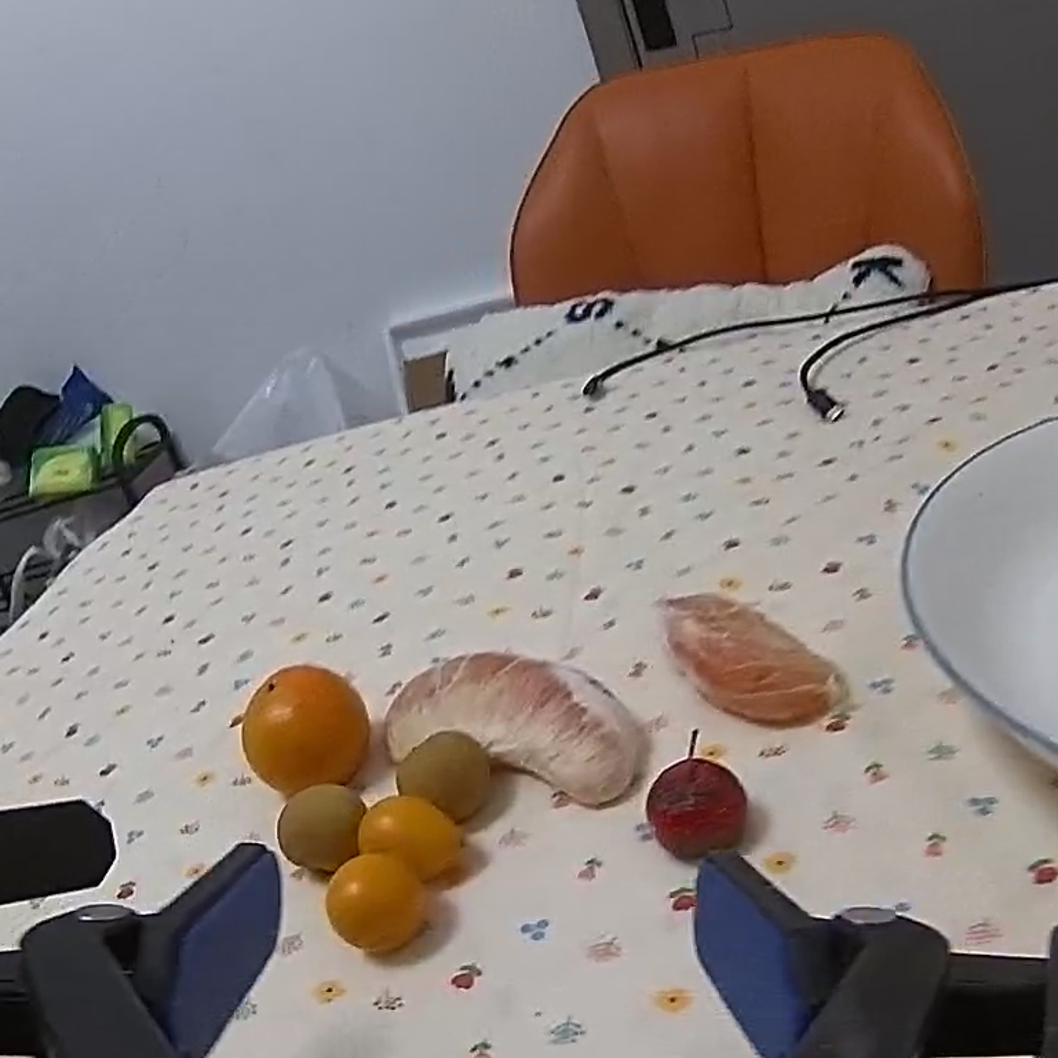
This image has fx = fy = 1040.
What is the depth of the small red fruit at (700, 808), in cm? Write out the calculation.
Real span: about 2.5 cm
Edge pixels: (656, 839), (741, 781)
Apparent span = sqrt((741 - 656)^2 + (839 - 781)^2) = 103 px
Distance from the camera = focal length * real span / apparent span = 1040 * 2.5 / 103 = 25.2 cm
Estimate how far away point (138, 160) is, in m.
1.718
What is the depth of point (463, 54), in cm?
155.5
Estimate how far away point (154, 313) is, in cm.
187.6
